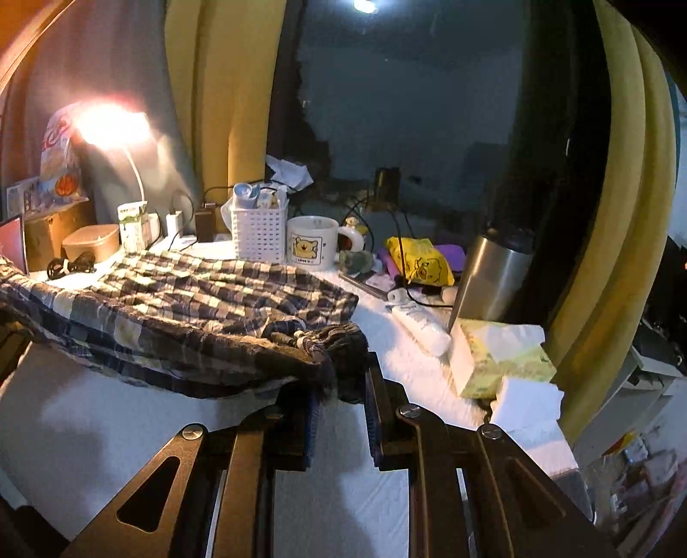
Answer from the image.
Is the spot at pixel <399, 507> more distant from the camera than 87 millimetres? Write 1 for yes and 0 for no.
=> 1
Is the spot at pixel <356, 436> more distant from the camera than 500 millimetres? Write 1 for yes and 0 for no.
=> 0
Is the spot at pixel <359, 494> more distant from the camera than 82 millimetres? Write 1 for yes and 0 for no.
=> 1
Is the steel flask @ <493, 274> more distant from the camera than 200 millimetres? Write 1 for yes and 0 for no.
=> 1
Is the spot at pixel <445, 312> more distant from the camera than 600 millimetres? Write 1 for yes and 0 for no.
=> 0
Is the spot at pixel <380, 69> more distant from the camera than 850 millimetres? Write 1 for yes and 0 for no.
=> 0
